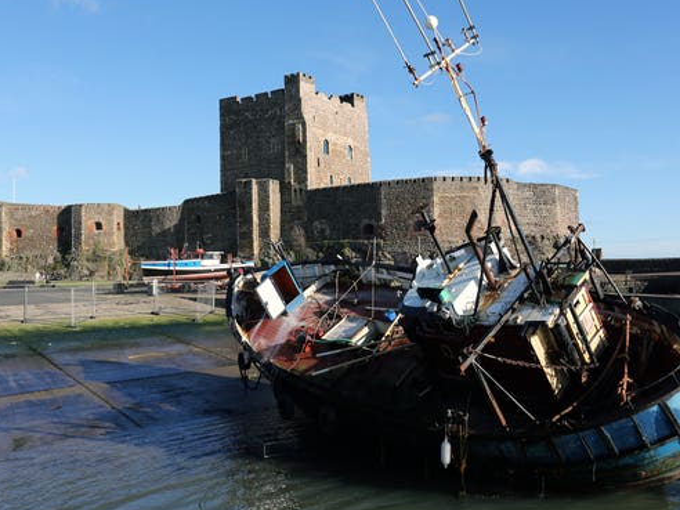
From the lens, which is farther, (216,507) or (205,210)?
(205,210)

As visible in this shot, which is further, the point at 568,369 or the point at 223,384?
the point at 223,384

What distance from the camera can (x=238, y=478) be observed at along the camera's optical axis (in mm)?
8627

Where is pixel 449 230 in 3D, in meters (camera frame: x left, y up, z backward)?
(-8.03, 1.82, -43.99)

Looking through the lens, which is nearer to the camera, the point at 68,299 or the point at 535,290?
the point at 535,290

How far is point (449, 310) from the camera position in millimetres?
8503

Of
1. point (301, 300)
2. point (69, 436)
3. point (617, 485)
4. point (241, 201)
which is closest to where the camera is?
point (617, 485)

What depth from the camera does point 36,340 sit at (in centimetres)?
1853

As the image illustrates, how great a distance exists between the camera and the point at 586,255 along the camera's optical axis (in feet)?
29.4

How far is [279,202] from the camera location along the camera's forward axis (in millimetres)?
49681

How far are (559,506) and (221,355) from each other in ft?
37.0

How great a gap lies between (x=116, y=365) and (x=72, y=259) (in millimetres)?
42067

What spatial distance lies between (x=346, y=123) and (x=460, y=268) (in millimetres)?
48436

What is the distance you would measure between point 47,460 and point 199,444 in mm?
2185

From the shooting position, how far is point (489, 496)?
7738 mm

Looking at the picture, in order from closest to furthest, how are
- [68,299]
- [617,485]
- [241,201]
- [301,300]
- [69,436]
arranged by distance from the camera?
[617,485] → [69,436] → [301,300] → [68,299] → [241,201]

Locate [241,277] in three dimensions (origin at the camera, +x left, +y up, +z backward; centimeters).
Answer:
(235, -52, -1467)

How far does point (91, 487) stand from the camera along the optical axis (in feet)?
27.2

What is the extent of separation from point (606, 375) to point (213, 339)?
44.3ft

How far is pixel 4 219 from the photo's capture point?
2206 inches

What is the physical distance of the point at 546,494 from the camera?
25.1 ft

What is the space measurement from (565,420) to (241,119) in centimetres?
5223

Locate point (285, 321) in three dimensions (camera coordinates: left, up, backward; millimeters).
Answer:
(1158, -1416, -13106)
